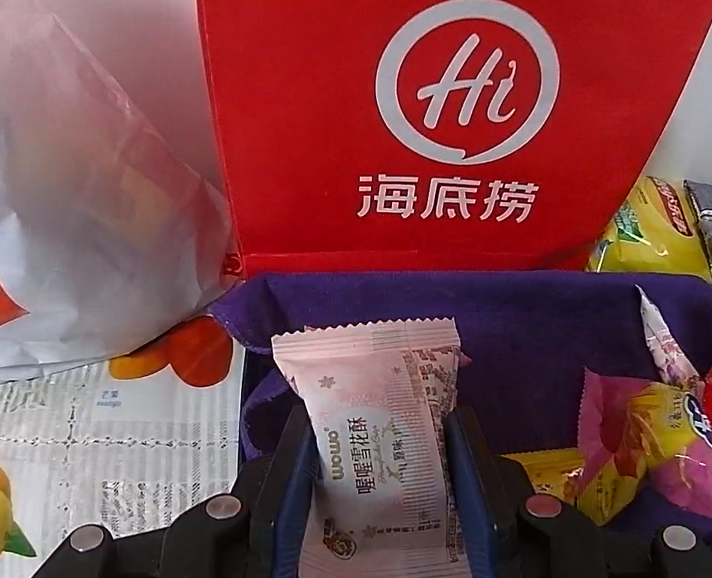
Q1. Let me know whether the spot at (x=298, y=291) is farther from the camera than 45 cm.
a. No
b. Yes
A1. a. No

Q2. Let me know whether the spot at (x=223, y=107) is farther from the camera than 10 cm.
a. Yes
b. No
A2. a. Yes

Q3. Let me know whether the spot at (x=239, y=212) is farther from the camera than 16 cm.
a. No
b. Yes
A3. b. Yes

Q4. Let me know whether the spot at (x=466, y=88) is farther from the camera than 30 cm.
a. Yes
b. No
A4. b. No

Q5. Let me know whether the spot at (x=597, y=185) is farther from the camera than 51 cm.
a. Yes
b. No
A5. b. No

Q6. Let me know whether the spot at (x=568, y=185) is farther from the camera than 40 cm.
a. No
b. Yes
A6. a. No

